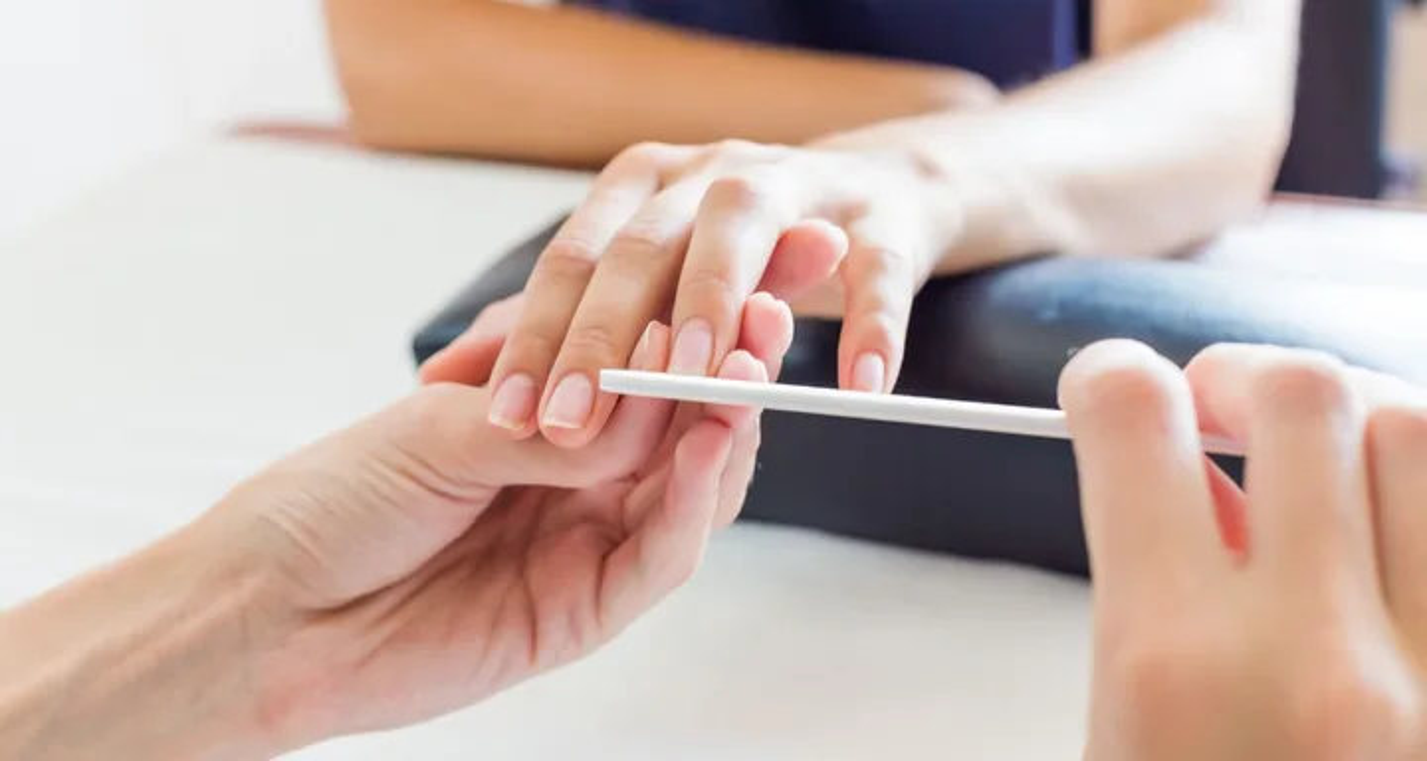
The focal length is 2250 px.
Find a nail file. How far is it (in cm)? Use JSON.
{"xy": [851, 407], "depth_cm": 52.7}
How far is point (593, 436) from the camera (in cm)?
58.5
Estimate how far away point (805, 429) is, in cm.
69.2
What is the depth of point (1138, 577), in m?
0.466
